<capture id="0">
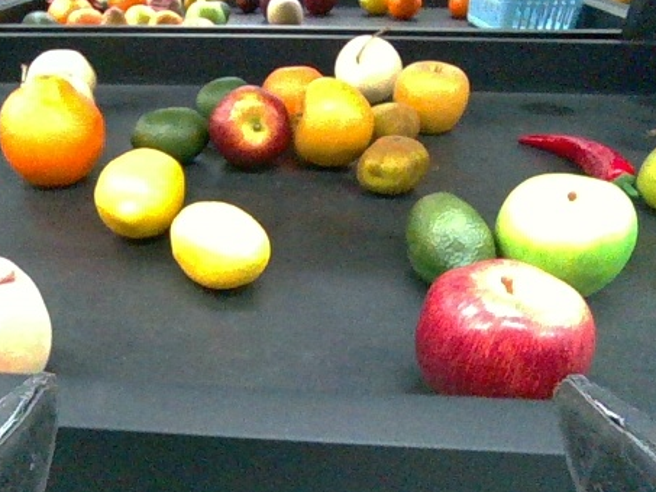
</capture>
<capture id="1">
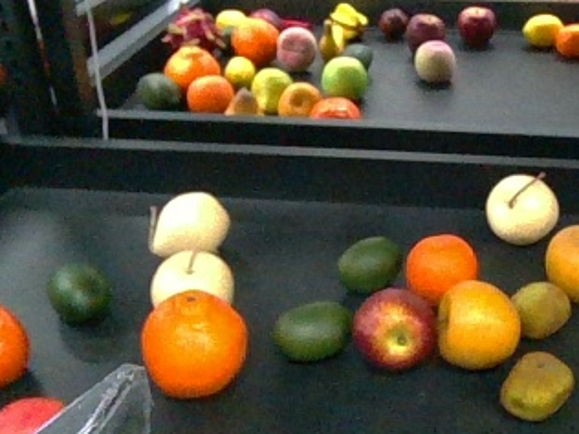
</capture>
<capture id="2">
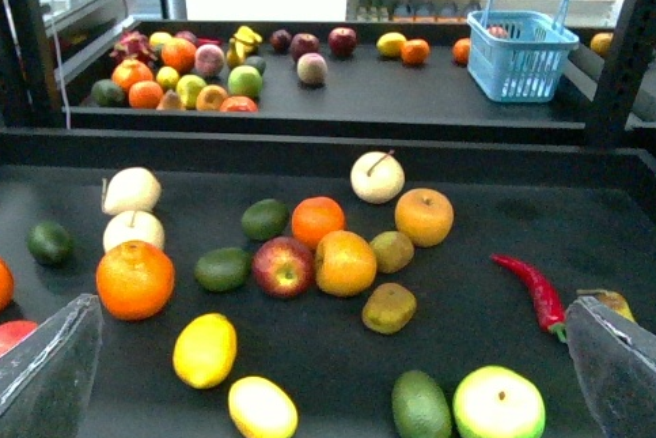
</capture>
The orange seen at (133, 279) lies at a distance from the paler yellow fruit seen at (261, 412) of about 230 millimetres.
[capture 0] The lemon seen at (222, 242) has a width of 70 millimetres.
